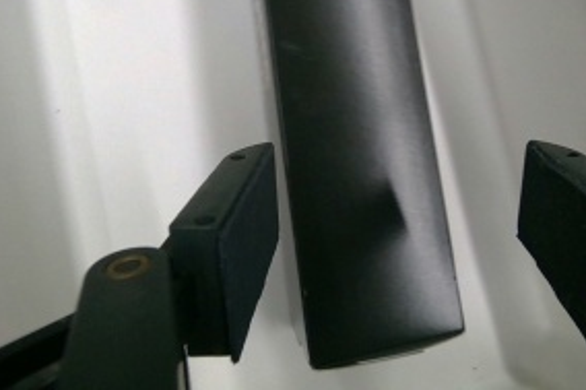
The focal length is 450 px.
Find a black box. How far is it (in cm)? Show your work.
Pixel: (360, 102)
Opposite edges: (282, 133), (427, 114)
Size in pixels = √((427 − 282)² + (133 − 114)²) = 146 px
Physical size ≈ 4.6 cm
Depth = focal length × physical size ÷ size in pixels = 450 × 4.6 ÷ 146 = 14.2 cm
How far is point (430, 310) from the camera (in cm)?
13.6
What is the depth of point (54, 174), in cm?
16.3
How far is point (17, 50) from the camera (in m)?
0.161
